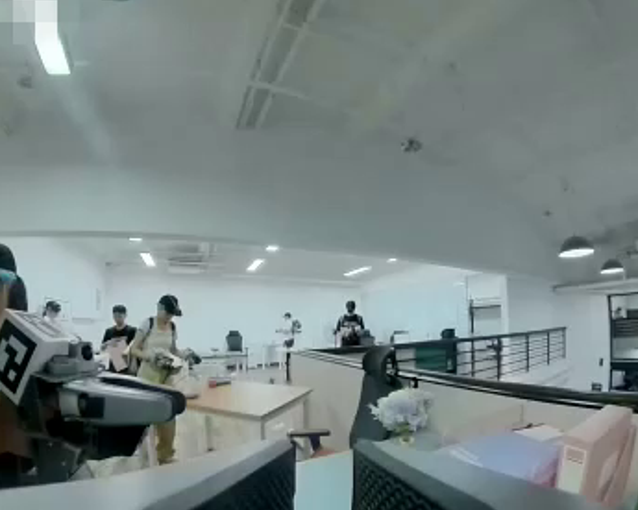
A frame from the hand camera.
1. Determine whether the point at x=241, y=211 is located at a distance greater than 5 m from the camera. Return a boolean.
False
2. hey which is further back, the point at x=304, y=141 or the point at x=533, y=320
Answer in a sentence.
My answer is the point at x=533, y=320.
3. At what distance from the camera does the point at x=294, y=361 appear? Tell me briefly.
Estimated at 2.58 m.
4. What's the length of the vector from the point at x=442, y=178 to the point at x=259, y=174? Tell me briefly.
About 2.44 m apart.
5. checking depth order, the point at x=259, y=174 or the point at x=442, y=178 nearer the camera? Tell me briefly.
The point at x=259, y=174, it seems.
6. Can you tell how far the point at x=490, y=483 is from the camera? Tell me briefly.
Looks like 0.06 m.
